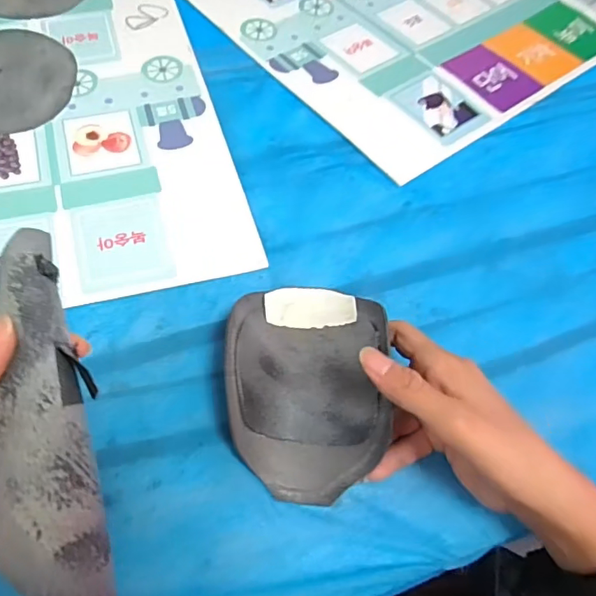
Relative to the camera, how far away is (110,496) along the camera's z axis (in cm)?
29.8

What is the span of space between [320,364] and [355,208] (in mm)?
157

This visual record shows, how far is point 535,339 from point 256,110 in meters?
0.311

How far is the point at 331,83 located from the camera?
523 millimetres

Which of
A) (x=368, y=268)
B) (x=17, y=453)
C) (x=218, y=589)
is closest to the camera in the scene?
(x=17, y=453)

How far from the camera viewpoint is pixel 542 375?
15.55 inches

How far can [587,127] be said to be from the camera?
0.551 meters

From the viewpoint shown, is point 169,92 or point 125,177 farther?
point 169,92

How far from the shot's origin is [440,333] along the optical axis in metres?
0.393

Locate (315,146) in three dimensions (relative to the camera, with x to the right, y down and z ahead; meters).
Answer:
(0.013, -0.139, 0.471)

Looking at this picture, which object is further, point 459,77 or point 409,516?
point 459,77

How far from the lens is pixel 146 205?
1.346 ft

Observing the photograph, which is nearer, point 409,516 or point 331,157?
point 409,516

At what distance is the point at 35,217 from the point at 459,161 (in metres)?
0.382

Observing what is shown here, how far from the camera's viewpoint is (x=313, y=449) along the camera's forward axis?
1.059 feet

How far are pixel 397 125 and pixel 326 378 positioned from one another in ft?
0.932

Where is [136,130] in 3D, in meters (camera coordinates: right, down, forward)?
(-0.150, -0.153, 0.448)

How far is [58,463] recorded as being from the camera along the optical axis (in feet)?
0.626

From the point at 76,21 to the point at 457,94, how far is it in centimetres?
40.5

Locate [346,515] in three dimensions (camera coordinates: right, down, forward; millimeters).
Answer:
(28, 133, 316)

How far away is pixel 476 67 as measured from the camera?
0.572 m

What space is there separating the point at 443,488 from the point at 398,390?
0.091m

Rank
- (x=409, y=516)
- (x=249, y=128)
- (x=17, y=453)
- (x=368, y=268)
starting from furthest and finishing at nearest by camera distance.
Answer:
(x=249, y=128) → (x=368, y=268) → (x=409, y=516) → (x=17, y=453)
